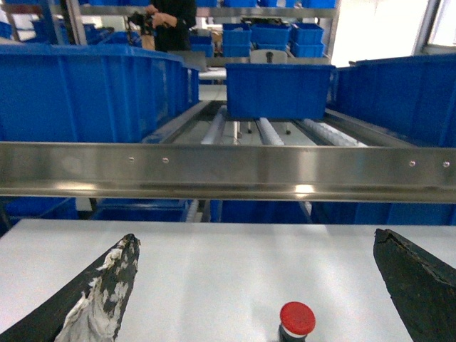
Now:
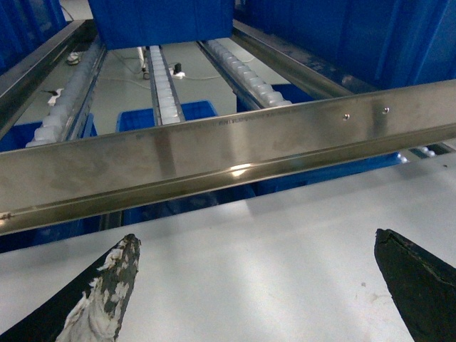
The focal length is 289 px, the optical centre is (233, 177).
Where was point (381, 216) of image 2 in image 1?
[445, 256]
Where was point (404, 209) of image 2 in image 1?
out of view
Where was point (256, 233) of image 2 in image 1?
[332, 246]
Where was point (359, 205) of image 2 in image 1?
[424, 245]
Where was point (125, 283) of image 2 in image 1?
on the gripper
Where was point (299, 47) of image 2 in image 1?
[378, 127]
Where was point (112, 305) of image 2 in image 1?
on the gripper
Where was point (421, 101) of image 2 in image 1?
out of view
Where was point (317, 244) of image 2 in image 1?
hidden
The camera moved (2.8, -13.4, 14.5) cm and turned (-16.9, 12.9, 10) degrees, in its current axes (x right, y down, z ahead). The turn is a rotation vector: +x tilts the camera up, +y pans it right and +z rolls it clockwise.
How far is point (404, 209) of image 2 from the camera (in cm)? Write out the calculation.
Same point in image 1: out of view, so can't triangulate
Depth by eye ≈ 43.7 cm
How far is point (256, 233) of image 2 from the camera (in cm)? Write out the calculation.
Same point in image 1: (332, 246)
Lens distortion: small
Corrected for the turn = (332, 246) rotated by (16.9, -12.9, -10) degrees = (265, 147)
Parallax in y = 147 − 233 = -86 px
Pixels from centre = 147 − 177 = -30 px
Depth = (focal length × move down − pixels from centre × move ahead) / parallax = (289 × (-13.4) − (-30) × 14.5) / (-86) = (-3872.6 − (-435)) / (-86) = -3437.6 / (-86) = 40.0 cm
